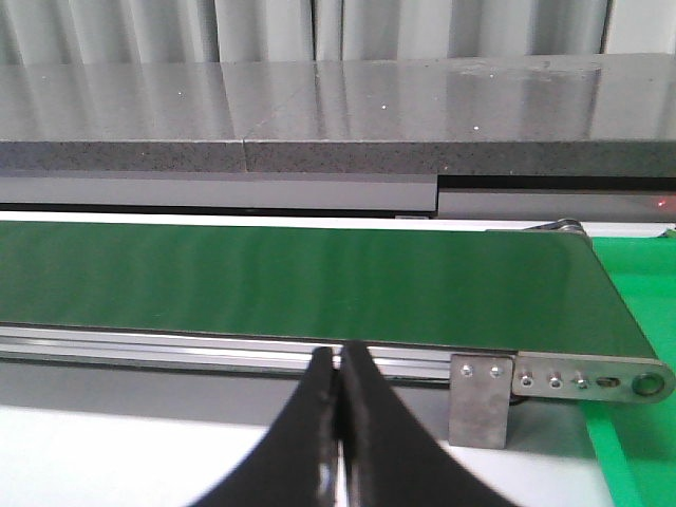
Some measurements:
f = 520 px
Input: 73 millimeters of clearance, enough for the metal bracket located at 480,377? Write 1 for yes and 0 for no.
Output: 1
